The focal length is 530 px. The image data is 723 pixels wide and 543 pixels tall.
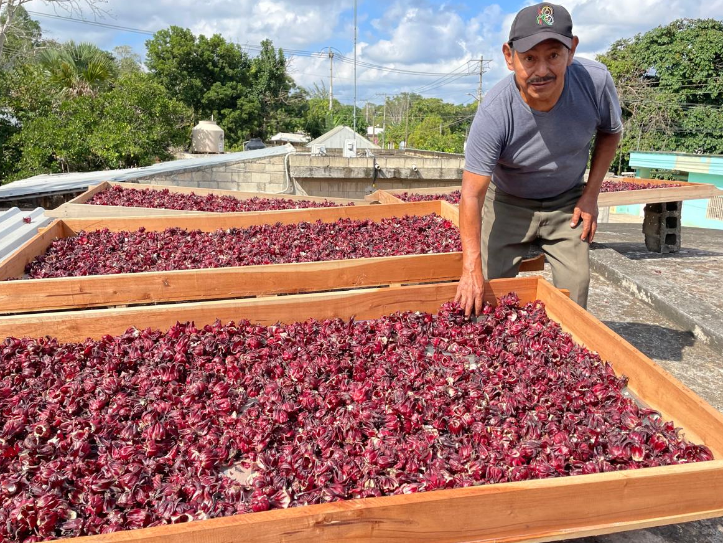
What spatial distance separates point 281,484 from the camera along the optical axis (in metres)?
1.68

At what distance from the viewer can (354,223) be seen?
207 inches

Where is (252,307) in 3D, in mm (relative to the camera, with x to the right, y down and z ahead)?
(-568, 186, 2737)

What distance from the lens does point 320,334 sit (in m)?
2.67

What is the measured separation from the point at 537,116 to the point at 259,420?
1980 mm

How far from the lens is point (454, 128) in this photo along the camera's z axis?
232 feet

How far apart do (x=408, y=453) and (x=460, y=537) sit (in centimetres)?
39

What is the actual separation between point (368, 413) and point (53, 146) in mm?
14159

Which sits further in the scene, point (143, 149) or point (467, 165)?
point (143, 149)

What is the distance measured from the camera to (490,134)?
2663 millimetres

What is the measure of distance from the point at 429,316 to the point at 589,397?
94 centimetres

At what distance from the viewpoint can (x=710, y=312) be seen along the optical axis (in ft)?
16.3

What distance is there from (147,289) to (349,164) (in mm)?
8944

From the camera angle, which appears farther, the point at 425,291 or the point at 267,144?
the point at 267,144

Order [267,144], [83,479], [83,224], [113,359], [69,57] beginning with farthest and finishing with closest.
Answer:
[267,144] → [69,57] → [83,224] → [113,359] → [83,479]

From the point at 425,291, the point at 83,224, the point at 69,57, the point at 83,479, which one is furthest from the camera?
the point at 69,57

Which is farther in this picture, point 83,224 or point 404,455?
point 83,224

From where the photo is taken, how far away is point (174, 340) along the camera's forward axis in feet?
8.44

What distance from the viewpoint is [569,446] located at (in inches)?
72.3

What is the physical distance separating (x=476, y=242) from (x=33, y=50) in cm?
2099

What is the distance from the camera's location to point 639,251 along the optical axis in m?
9.27

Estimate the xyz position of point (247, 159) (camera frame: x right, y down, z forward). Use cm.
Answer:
(-238, -233, 1094)

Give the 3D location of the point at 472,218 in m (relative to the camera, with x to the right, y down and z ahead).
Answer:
(0.57, -0.27, 2.69)
